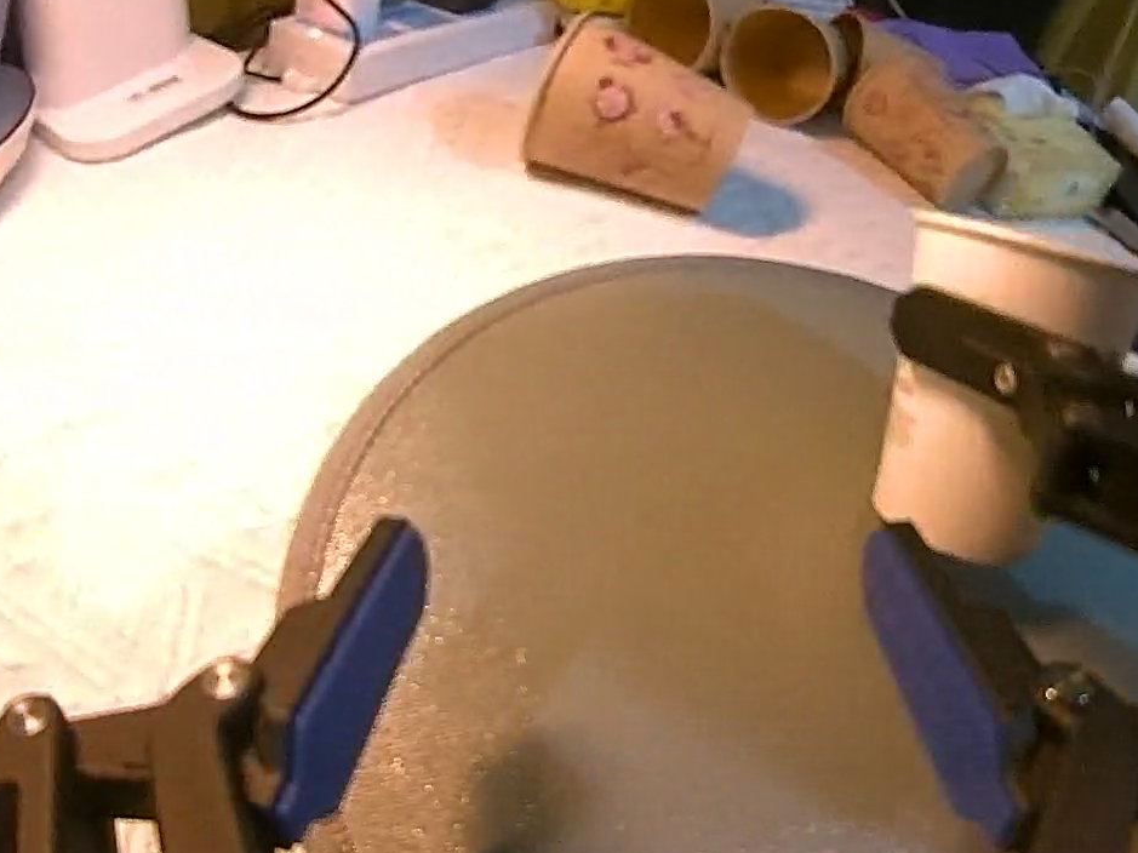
**The brown paper cup @ (619, 116) is how far from the camera?
A) 12cm
B) 18cm
C) 7cm
D) 29cm**
D

**The white cup @ (956, 461) is how far from the camera?
A) 4cm
B) 9cm
C) 2cm
D) 17cm**
D

**will need to grip the brown paper cup @ (619, 116), how wide is it
A) 8cm
B) 6cm**
A

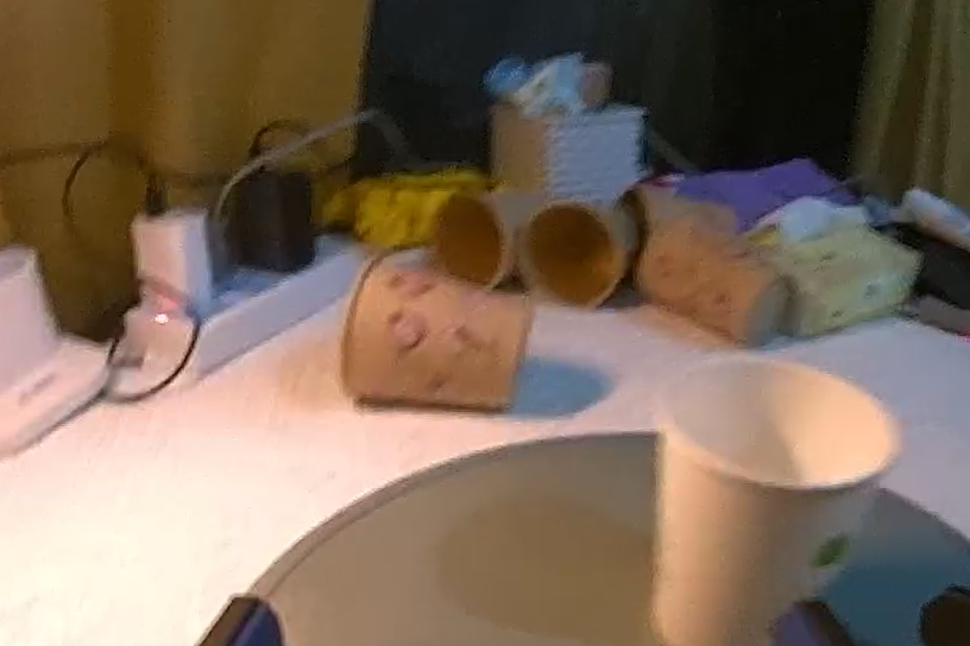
**The white cup @ (774, 453) is how far from the camera?
A) 12cm
B) 7cm
C) 24cm**
C

**The white basket @ (589, 158) is how far from the camera?
A) 29cm
B) 55cm**
B

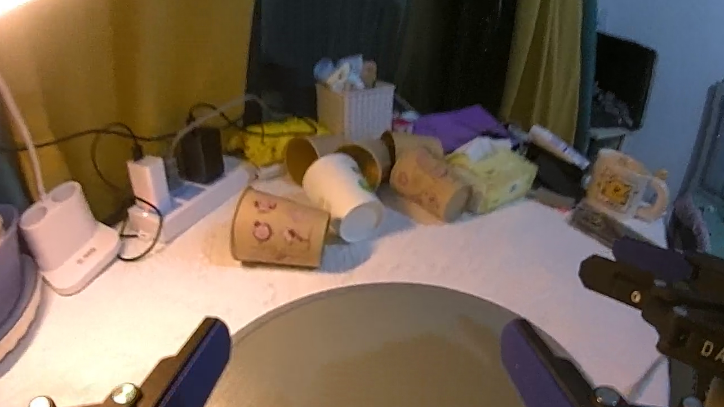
**The white basket @ (354, 114) is how far from the camera?
A) 84cm
B) 144cm
C) 50cm
D) 29cm**
C

**The power strip @ (194, 200) is how far from the camera?
A) 18cm
B) 38cm
C) 26cm**
B

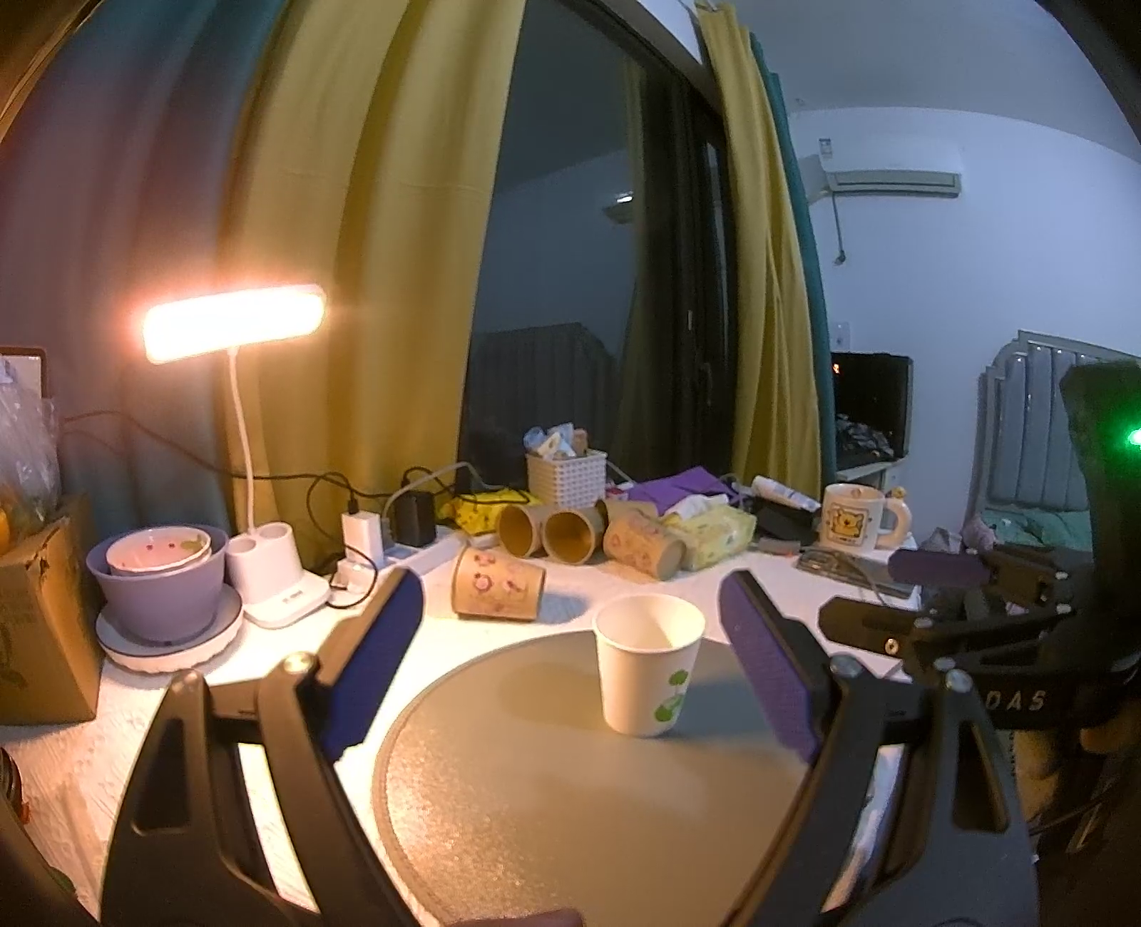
**The brown paper cup @ (493, 584) is how far from the camera?
A) 40cm
B) 18cm
C) 84cm**
A

**The white basket @ (576, 480) is how far from the camera?
A) 37cm
B) 66cm
C) 12cm
D) 21cm**
B

